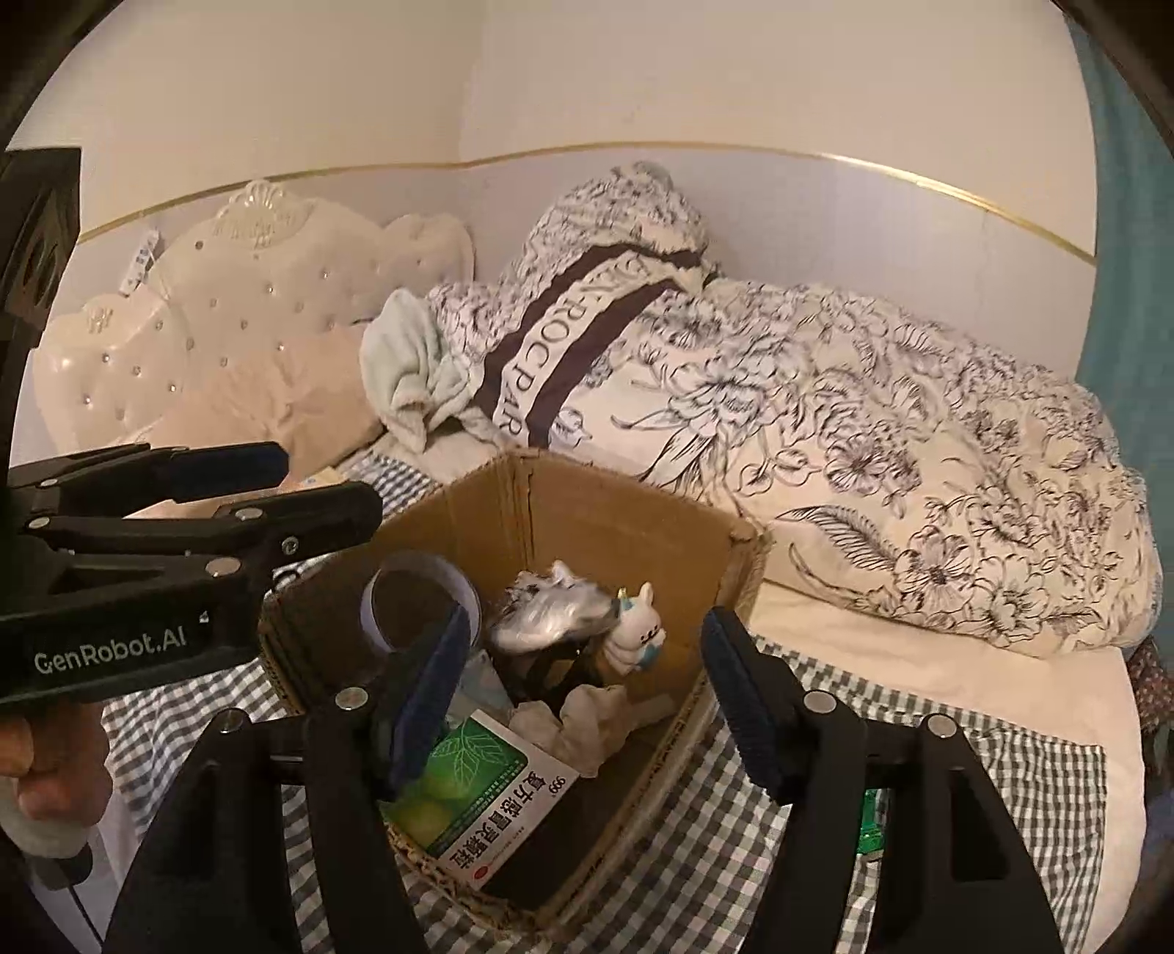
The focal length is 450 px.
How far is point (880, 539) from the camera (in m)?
0.375
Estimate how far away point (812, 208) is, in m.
0.828
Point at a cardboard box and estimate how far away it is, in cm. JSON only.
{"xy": [532, 508], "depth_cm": 40.6}
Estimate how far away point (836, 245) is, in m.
0.839
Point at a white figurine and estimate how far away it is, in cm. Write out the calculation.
Position in the image: (633, 643)
Opposite edges: (604, 638), (660, 621)
Apparent size = sqrt((660 - 604)**2 + (638 - 621)**2) = 59 px
Actual size ~ 4.6 cm
Depth = focal length * actual size / apparent size = 450 * 4.6 / 59 = 35.1 cm
